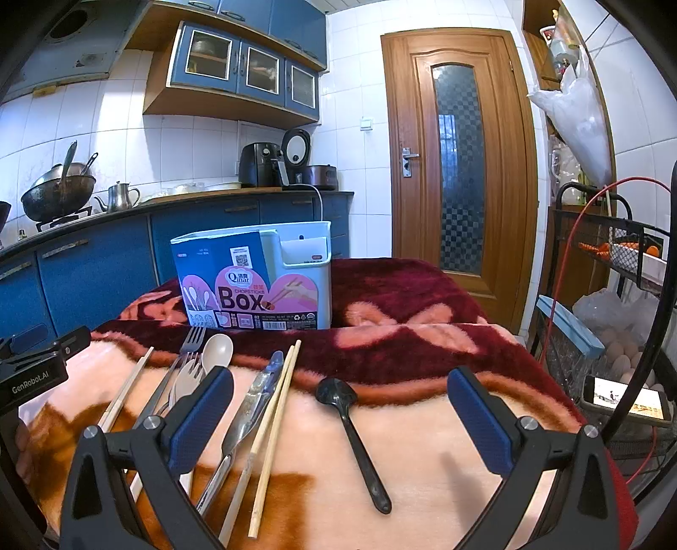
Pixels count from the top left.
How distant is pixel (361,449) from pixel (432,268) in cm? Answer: 41.7 cm
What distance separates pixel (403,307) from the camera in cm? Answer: 33.6 cm
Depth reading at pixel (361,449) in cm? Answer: 12.8 cm
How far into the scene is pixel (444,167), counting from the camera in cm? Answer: 123.7 cm
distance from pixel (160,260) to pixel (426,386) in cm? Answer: 78.5 cm
